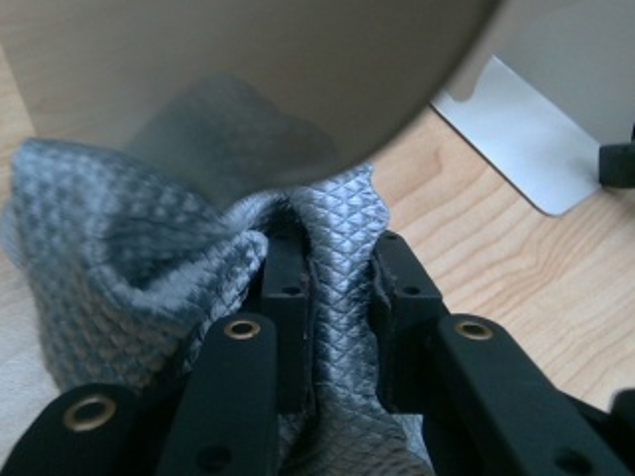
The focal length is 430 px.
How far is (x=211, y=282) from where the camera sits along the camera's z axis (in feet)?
0.309

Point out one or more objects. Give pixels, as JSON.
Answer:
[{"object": "blurred metal plate", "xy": [247, 68]}, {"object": "cloth", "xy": [116, 258]}]

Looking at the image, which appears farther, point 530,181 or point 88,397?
point 530,181

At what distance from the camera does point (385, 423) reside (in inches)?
3.27

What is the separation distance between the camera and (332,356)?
88 millimetres

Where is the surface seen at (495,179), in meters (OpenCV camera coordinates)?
(0.091, -0.030, 0.228)

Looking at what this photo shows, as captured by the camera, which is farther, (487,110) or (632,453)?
(487,110)

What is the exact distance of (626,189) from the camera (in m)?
0.253

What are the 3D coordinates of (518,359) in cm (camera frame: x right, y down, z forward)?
(3.0, 1.9, 6.7)

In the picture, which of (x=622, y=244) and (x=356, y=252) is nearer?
(x=356, y=252)

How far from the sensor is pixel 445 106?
0.253 m

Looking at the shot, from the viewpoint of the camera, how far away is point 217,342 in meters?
0.068

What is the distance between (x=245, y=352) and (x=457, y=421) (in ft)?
0.112

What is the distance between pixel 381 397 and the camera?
83 mm

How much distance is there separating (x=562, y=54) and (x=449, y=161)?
0.369 ft

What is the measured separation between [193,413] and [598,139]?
0.297 m

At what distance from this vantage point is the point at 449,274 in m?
0.186
